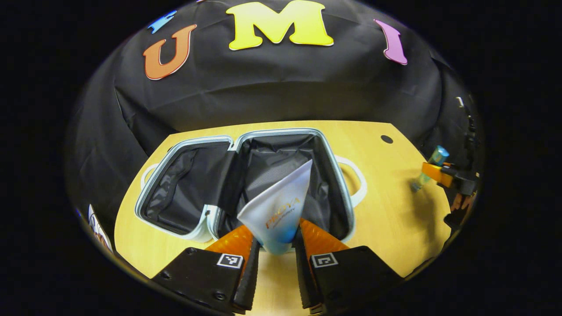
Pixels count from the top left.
The range from the camera to the spot at pixel (306, 139) is 36.4 cm.
The z-distance from the camera to the spot at pixel (304, 109) is 48.8 cm.
The spot at pixel (236, 163) sits 30.0 cm from the camera.
The straight-line distance between the spot at pixel (170, 99) and the spot at pixel (209, 118) is 21.9 cm.
Measured from the camera, the spot at pixel (179, 207) is 21.8 cm away.
The range from the camera to the spot at pixel (241, 98) is 44.0 cm.
Measured point to point, the spot at pixel (241, 98) and the spot at pixel (306, 139) are 29.3 cm apart.
From the viewpoint of this photo, the spot at pixel (170, 99) is 39.6 cm away.
